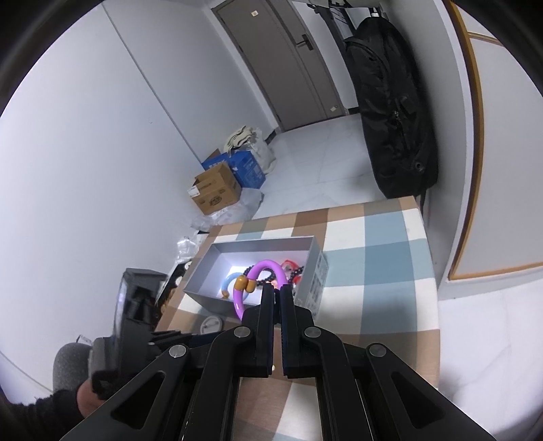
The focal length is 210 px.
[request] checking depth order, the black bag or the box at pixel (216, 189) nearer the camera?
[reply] the black bag
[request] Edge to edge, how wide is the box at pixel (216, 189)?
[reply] 29.4 cm
